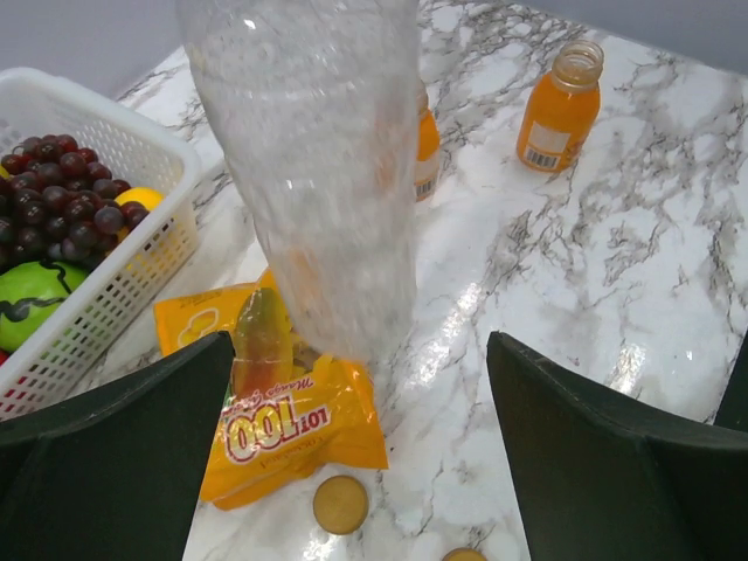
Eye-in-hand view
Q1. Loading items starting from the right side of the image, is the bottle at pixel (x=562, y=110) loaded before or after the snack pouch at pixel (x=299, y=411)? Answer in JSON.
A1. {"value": "before"}

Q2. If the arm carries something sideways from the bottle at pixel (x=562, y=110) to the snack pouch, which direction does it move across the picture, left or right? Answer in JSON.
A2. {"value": "left"}

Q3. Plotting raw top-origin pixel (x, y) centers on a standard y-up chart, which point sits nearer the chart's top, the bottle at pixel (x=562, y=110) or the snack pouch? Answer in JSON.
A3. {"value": "the snack pouch"}

